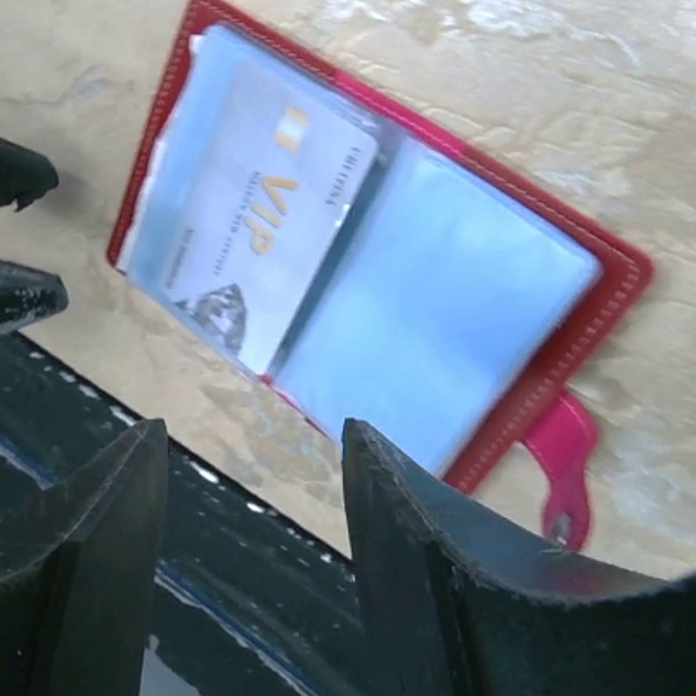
Gripper needs to go left or right to reach the card holder near (369, 264)?
A: left
B: right
B
How far does the card holder near (369, 264) lie from the point of view of this shot?
A: 27.8 centimeters
B: 9.8 centimeters
C: 13.9 centimeters
D: 19.6 centimeters
D
Relative to my fingertips, how far to the side is the silvery credit card?
0.9 centimeters to the right.
depth of the silvery credit card
A: 20.1 centimeters
B: 37.3 centimeters
C: 69.3 centimeters
D: 128.5 centimeters
A
